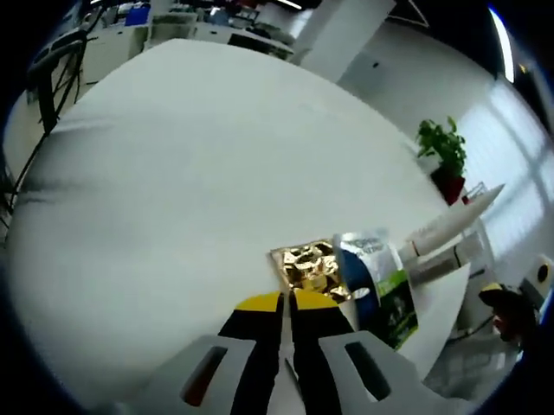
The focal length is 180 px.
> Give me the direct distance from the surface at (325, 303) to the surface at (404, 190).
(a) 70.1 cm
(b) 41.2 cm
(b) 41.2 cm
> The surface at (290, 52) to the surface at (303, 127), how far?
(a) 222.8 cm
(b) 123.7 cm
(a) 222.8 cm
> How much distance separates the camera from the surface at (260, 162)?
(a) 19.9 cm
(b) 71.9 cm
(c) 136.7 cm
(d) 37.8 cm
(a) 19.9 cm
